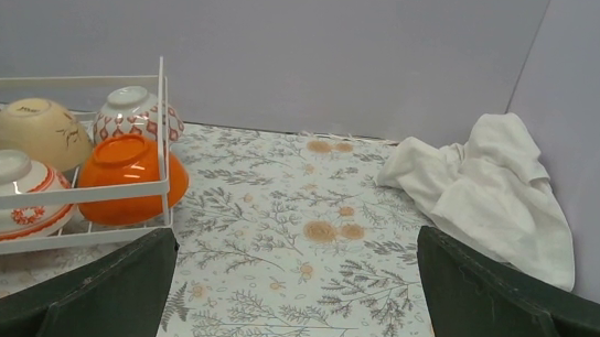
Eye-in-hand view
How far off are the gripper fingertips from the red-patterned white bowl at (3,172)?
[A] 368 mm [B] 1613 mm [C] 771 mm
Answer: A
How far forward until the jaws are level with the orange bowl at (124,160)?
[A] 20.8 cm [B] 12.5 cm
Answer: A
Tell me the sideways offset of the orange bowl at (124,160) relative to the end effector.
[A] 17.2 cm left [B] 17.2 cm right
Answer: A
